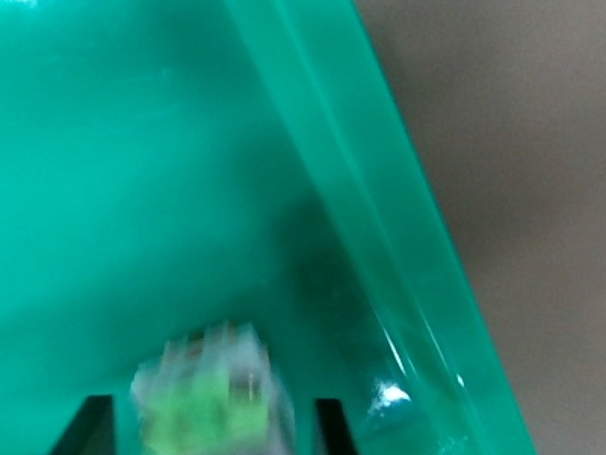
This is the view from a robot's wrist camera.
Prompt: Pixel (29, 164) is how far from the camera? Roughly is fine.
Response: 156 millimetres.

Prompt: how far behind pixel (151, 70), depth-wise, is pixel (224, 334)? Roughly is fine.
Response: 32 millimetres.

Prompt: From pixel (224, 334), how far is pixel (82, 204)? Roughly is fine.
Response: 58 millimetres.

Prompt: camera to pixel (466, 383) distance pls
Roughly is fine.
Response: 180 millimetres.

Prompt: What's the camera depth reading for pixel (82, 204)? Roughly is fine.
Response: 162 millimetres.

Prompt: Need depth of pixel (165, 257) from the camera. Roughly is fine.
Response: 172 millimetres.

